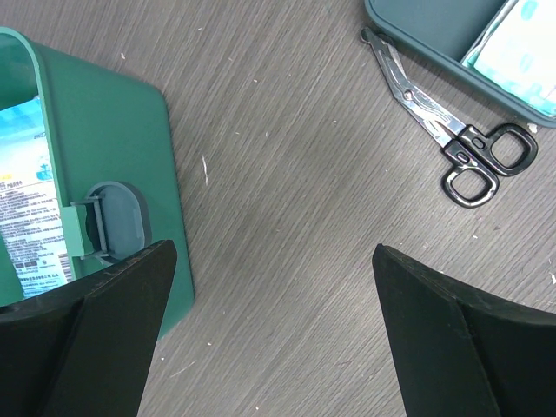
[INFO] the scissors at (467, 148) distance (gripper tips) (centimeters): 17
